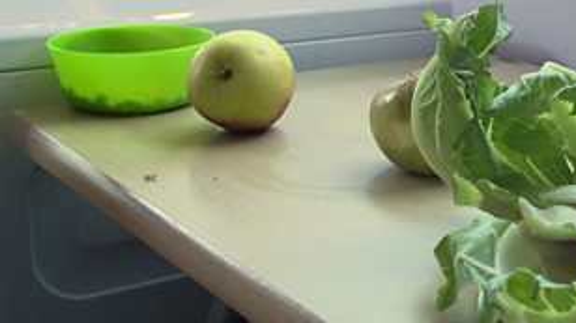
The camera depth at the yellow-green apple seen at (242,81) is four feet.
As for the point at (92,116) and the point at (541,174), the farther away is the point at (92,116).
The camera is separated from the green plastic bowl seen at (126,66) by four feet.
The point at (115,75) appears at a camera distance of four feet.
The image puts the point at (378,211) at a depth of four feet.
